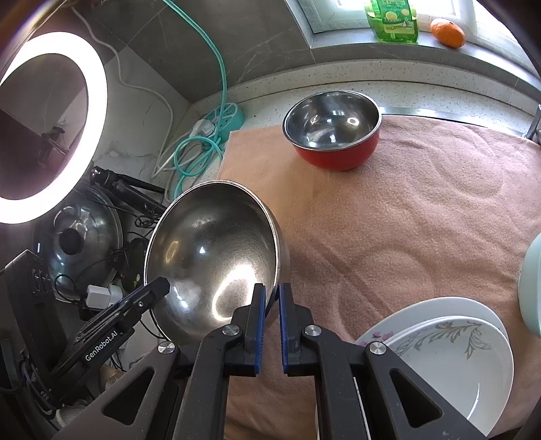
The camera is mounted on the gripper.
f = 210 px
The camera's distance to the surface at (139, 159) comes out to 37.4 cm.
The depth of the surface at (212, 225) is 19.8 cm.
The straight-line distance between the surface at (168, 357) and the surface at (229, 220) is 14.4 cm.
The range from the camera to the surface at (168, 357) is 6.1 cm.
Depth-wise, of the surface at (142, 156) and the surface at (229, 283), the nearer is the surface at (229, 283).
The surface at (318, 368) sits 6.3 cm from the camera.
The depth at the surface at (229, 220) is 19.2 cm.
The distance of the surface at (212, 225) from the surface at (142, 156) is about 34.1 cm.
